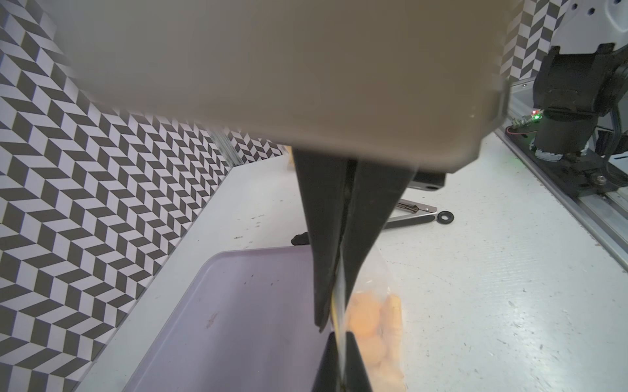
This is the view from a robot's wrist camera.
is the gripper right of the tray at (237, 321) Yes.
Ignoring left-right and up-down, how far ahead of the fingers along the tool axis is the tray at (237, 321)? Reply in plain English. Along the gripper's pointing direction, the tray at (237, 321) lies ahead of the fingertips by 14.4cm.
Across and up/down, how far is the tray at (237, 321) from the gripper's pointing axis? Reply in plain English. The in-plane displacement from the gripper axis to the tray at (237, 321) amounts to 13.0cm left and 18.5cm down.
